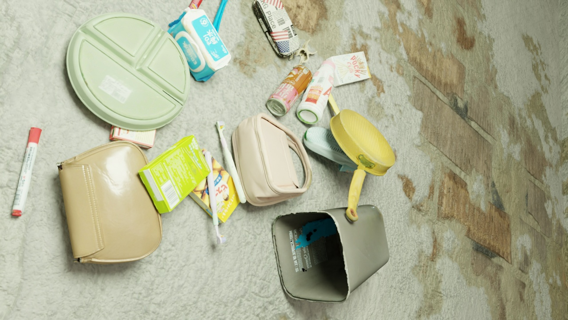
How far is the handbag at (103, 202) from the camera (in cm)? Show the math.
Edges: (102, 144), (122, 262)
Actual size parallel to the image plane ~ 20.3 cm
Size in pixels = sqrt((122 - 102)**2 + (262 - 144)**2) = 120 px
Focal length ~ 410 px
Depth = focal length * actual size / size in pixels = 410 * 20.3 / 120 = 69.4 cm
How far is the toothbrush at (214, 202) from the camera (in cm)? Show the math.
Edges: (205, 150), (221, 243)
Actual size parallel to the image plane ~ 19.1 cm
Size in pixels = sqrt((221 - 205)**2 + (243 - 150)**2) = 94 px
Depth = focal length * actual size / size in pixels = 410 * 19.1 / 94 = 83.3 cm
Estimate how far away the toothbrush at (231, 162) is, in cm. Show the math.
Edges: (218, 120), (242, 202)
Actual size parallel to the image plane ~ 18.4 cm
Size in pixels = sqrt((242 - 218)**2 + (202 - 120)**2) = 85 px
Depth = focal length * actual size / size in pixels = 410 * 18.4 / 85 = 88.8 cm
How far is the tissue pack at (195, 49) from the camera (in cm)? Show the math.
Edges: (182, 12), (215, 72)
Actual size parallel to the image plane ~ 14.3 cm
Size in pixels = sqrt((215 - 182)**2 + (72 - 12)**2) = 68 px
Depth = focal length * actual size / size in pixels = 410 * 14.3 / 68 = 86.2 cm
